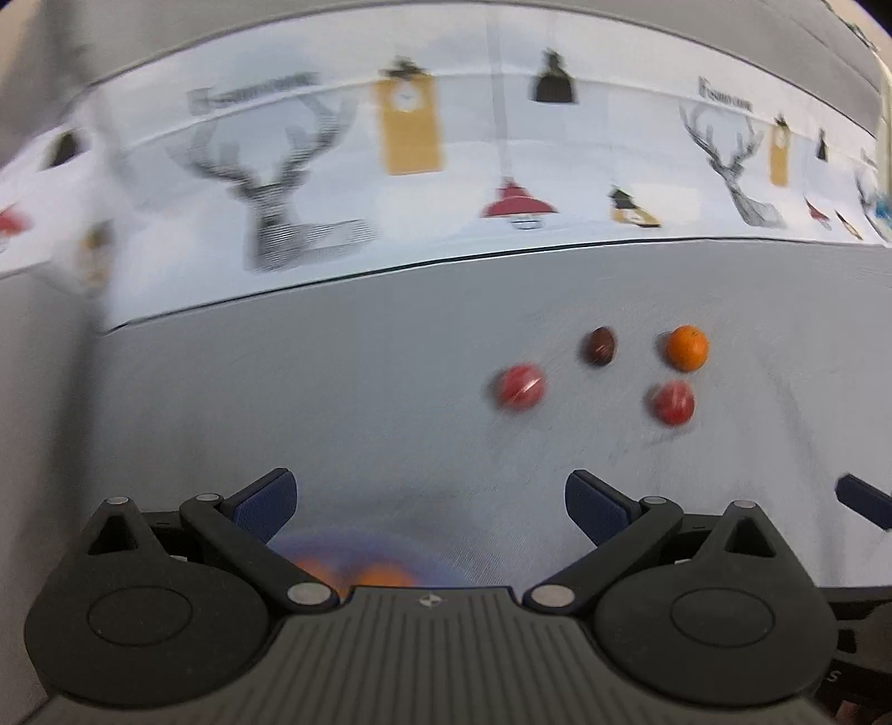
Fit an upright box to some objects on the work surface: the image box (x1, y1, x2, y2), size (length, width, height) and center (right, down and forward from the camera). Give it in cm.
red apple: [652, 380, 695, 426]; [2.9, 2.8, 2.1]; [17.0, 3.1, 27.5] cm
red apple: [498, 364, 546, 410]; [3.2, 2.5, 1.9]; [5.2, 1.7, 28.3] cm

